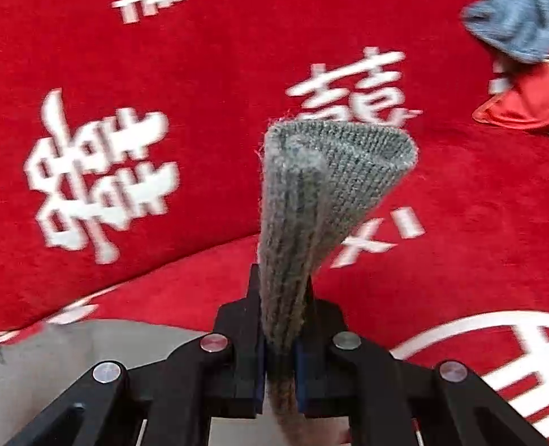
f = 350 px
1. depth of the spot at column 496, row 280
Roughly 25 centimetres.
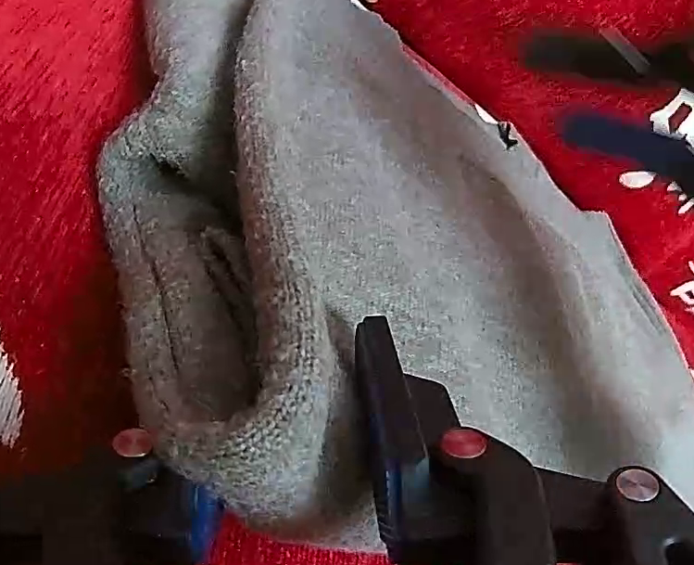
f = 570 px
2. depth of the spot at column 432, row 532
Roughly 7 centimetres.
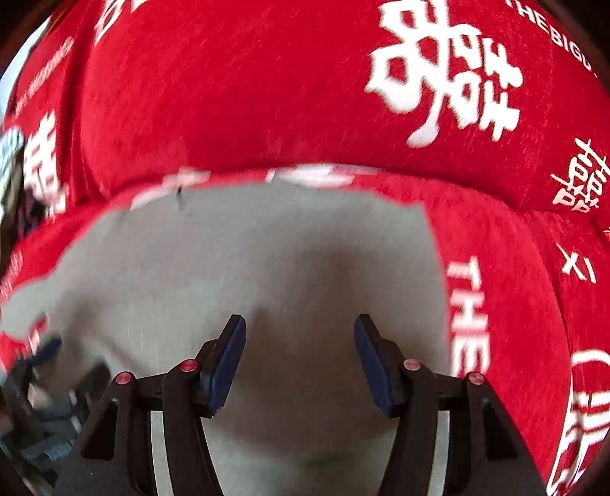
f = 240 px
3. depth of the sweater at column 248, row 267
Roughly 17 centimetres.
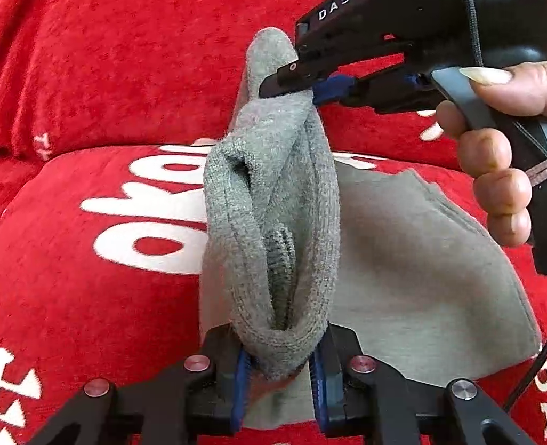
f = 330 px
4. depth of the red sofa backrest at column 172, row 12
Roughly 29 centimetres.
